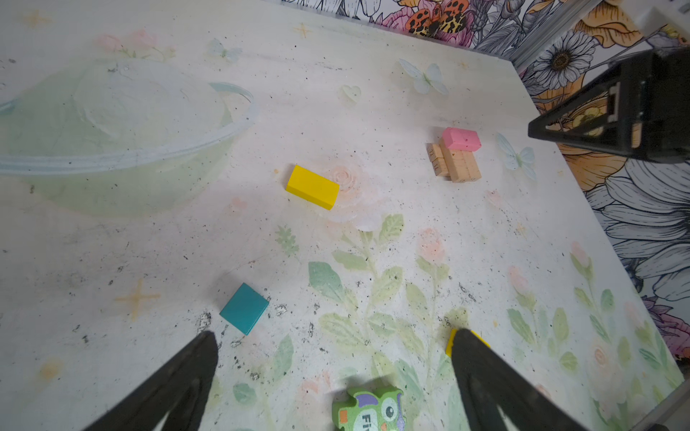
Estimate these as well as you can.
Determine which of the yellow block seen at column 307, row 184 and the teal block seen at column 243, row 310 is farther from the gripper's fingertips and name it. the yellow block
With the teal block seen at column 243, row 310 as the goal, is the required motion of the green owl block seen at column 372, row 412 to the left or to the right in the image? left
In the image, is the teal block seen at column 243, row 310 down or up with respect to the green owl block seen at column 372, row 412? up
